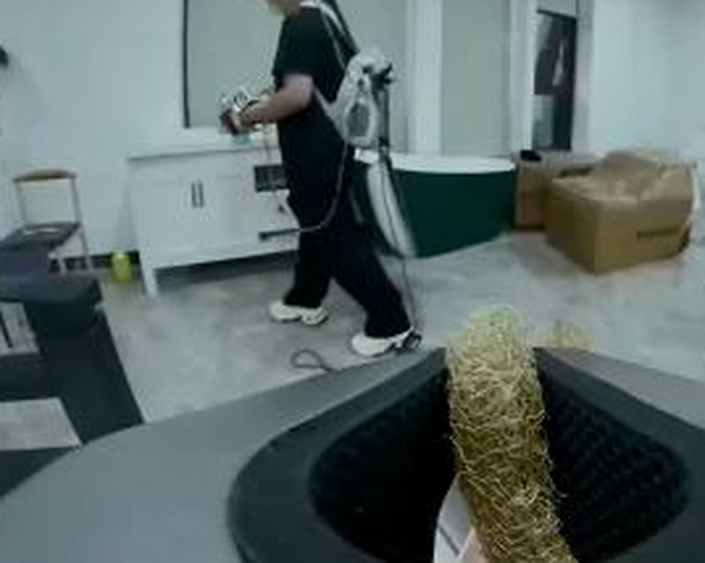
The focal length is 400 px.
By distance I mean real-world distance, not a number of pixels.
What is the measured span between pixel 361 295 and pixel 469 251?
1269 mm

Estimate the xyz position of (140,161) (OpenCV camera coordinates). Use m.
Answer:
(-1.101, -0.538, 1.988)

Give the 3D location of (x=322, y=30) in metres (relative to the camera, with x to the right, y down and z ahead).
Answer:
(-0.147, -0.821, 1.194)

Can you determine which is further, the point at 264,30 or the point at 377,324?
the point at 264,30

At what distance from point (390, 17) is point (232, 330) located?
2.36 metres

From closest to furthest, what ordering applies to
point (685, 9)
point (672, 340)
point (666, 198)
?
point (672, 340), point (666, 198), point (685, 9)

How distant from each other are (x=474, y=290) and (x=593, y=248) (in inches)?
30.07

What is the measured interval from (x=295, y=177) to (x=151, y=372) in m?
1.02

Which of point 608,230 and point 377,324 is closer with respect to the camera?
point 377,324

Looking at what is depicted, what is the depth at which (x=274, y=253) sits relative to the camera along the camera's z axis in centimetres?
273.7

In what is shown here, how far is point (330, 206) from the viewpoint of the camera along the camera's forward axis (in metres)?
1.47

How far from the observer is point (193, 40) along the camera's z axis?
2.33 m

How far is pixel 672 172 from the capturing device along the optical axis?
1.83 metres

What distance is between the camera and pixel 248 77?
8.252ft

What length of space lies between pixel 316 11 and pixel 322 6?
45 mm

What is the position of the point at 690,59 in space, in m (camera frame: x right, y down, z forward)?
(3.806, -2.391, 2.950)

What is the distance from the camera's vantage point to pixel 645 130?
11.280 feet

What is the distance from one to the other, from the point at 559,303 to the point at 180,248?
6.660ft

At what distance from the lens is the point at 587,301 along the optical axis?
1.92m

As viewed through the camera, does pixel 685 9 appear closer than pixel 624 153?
No

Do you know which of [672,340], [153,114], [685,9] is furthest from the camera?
[685,9]

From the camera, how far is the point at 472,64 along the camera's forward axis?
284.5 centimetres

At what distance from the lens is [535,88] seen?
317.5cm
